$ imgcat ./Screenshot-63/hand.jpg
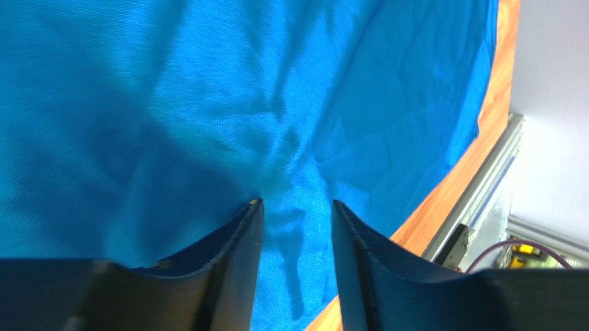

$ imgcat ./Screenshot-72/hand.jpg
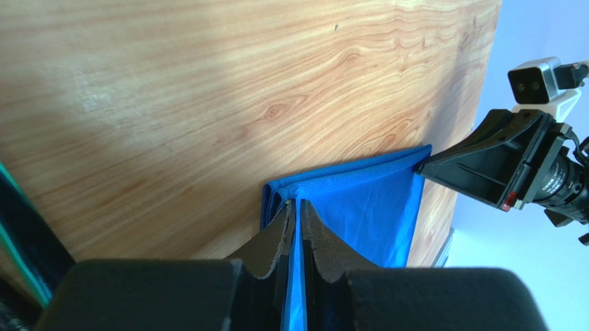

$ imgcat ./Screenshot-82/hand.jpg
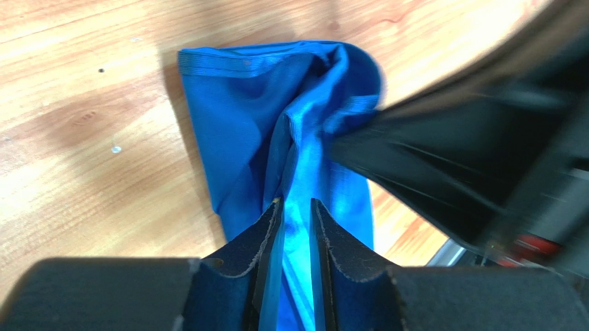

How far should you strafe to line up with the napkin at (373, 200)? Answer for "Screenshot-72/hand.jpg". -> 6.2 centimeters right.
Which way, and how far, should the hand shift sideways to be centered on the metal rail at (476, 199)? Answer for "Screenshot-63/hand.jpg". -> 25.8 centimeters right.
